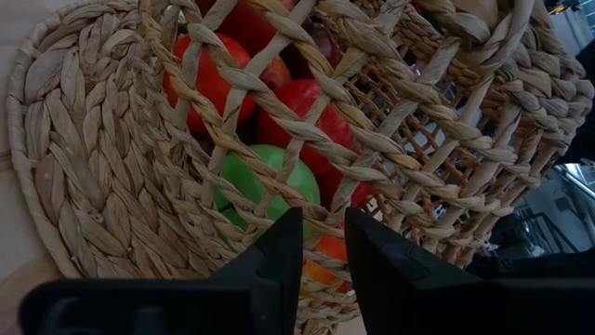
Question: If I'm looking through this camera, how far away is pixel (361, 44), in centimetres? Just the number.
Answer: 10.2

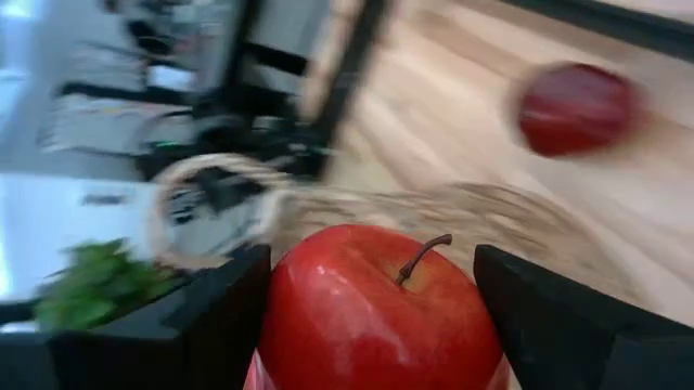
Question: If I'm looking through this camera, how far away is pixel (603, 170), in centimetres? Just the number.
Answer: 30.7

